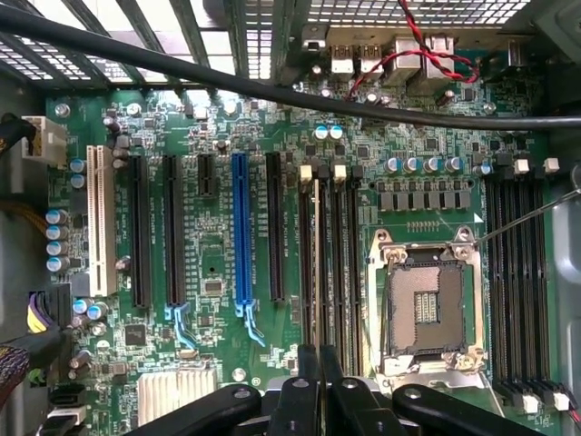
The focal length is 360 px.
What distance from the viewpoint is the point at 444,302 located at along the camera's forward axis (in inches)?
9.10

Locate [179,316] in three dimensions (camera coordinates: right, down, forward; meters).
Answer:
(-0.063, 0.054, 0.205)

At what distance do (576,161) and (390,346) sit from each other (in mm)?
166

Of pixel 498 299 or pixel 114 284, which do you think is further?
pixel 498 299

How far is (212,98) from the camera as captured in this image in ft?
0.736

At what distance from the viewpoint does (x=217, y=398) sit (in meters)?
0.090

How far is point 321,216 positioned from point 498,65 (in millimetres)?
145

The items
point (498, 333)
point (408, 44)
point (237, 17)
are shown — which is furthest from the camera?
point (498, 333)

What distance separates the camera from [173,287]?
212 mm

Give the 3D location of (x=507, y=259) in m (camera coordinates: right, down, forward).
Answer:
(0.145, 0.025, 0.236)

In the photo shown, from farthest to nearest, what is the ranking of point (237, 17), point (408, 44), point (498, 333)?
point (498, 333) > point (408, 44) > point (237, 17)

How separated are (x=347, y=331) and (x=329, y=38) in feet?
0.578

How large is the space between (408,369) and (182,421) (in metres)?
0.184

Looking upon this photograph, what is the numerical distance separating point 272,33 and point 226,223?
0.364 feet

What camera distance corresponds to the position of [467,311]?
0.233 m

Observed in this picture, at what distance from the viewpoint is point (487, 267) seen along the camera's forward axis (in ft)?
0.775

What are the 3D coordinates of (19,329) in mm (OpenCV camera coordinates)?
(-147, 58, 193)

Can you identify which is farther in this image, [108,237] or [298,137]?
[298,137]

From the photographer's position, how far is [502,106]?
0.783ft

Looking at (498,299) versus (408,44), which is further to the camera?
(498,299)

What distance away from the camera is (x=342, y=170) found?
20.9 centimetres

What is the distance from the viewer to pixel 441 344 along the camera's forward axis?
0.230 metres

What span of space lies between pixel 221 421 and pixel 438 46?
0.707 ft
